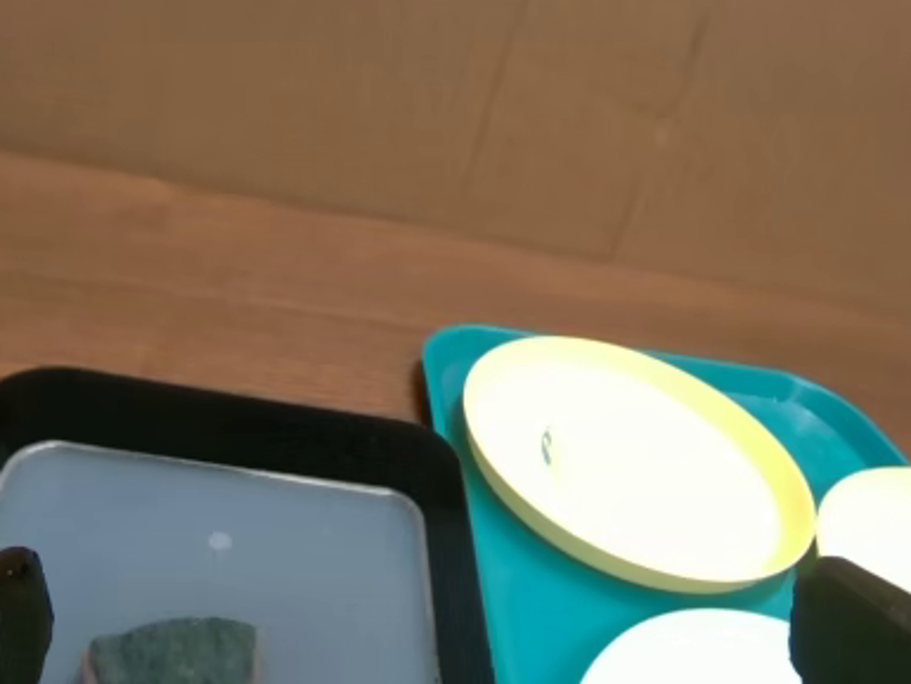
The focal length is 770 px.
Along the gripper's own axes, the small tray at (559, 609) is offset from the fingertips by 5.6 centimeters to the right, 17.2 centimeters down and 16.0 centimeters forward.
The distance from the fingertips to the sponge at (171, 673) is 16.8 centimeters.
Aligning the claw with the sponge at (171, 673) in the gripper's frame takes 7.5 centimeters to the left and 12.3 centimeters down.
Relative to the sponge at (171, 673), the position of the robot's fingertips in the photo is higher.
